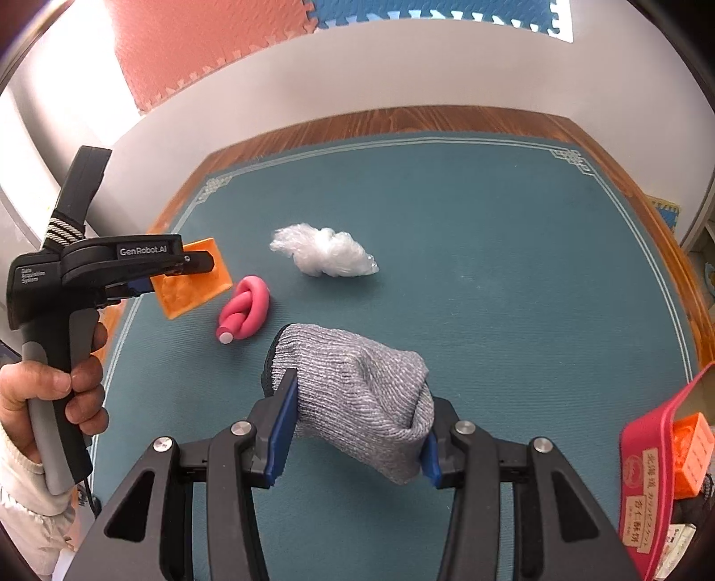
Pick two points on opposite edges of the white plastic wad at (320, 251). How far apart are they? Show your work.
Actual size ≈ 9.5 cm
Opposite edges: (271, 242), (376, 263)
Size in pixels = √((376 − 271)² + (263 − 242)²) = 107 px
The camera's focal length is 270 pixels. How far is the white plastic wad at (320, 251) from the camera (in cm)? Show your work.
Distance = focal length × actual size ÷ size in pixels = 270 × 9.5 ÷ 107 = 24.0 cm
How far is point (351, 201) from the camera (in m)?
0.321
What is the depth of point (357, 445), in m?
0.095
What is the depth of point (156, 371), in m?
0.251
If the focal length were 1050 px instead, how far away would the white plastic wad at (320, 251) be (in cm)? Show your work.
Distance = focal length × actual size ÷ size in pixels = 1050 × 9.5 ÷ 107 = 93.2 cm
